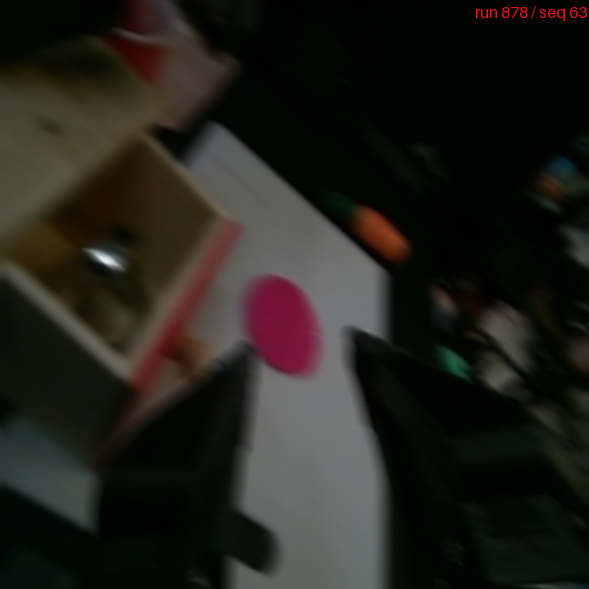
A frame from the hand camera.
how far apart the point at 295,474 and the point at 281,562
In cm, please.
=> 5.2 cm.
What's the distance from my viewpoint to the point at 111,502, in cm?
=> 6.9 cm.
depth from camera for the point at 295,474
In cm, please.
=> 30.2 cm.
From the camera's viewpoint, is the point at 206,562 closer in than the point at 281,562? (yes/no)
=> Yes.
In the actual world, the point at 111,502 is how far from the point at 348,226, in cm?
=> 48.2 cm.
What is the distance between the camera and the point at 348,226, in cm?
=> 52.5 cm.
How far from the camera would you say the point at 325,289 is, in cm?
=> 43.1 cm.
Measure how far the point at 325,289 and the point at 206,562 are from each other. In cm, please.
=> 35.5 cm.
